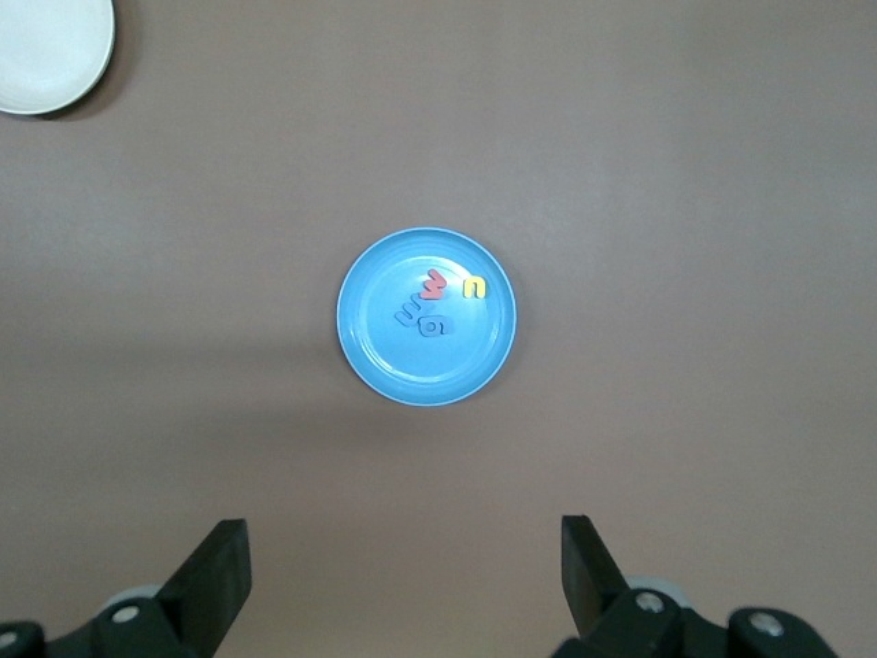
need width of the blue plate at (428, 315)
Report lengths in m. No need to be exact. 0.20 meters
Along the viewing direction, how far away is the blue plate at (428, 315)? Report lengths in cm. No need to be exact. 60 centimeters
